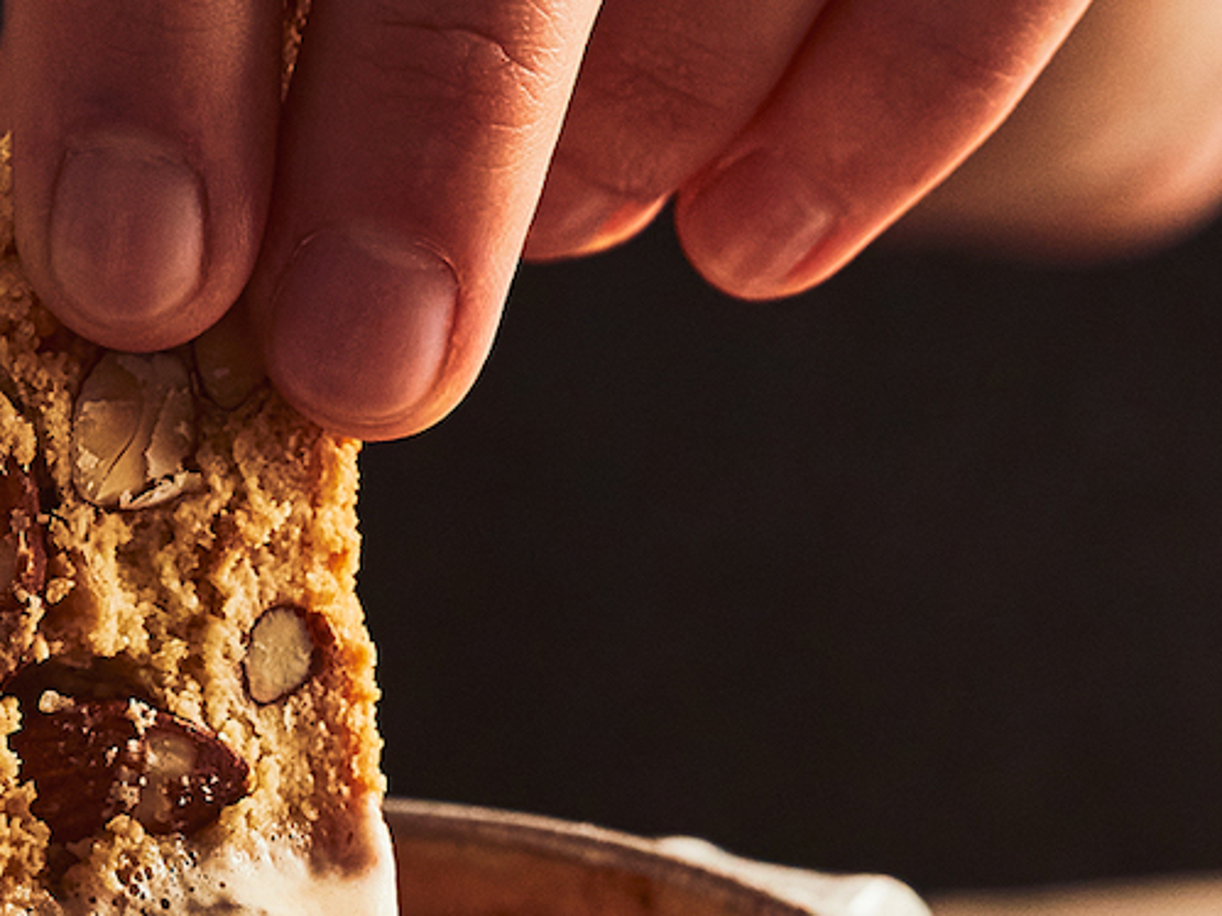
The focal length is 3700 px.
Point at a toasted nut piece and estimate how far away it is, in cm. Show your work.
Position in the image: (116, 755)
Endpoints: (3, 689), (231, 804)
Span in the image = sqrt((231 - 3)**2 + (804 - 689)**2) = 255 px
Physical span ~ 1.5 cm
Depth = focal length * physical span / span in the image = 3700 * 1.5 / 255 = 21.8 cm
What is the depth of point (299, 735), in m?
0.228
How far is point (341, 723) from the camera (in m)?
0.228
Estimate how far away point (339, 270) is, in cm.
21.4
